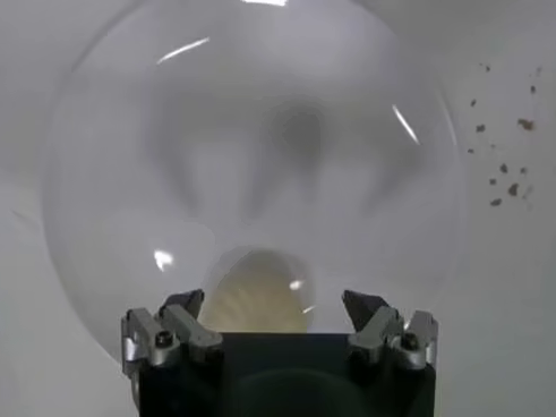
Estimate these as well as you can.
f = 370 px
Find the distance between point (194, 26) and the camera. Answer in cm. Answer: 26.4 cm.
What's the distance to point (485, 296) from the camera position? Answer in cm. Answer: 32.5 cm.
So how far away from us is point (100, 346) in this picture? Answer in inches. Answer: 10.4 in.
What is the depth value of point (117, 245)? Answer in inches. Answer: 10.8 in.
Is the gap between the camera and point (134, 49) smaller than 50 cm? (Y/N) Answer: Y.
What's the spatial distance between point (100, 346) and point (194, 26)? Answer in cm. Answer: 24.3 cm.
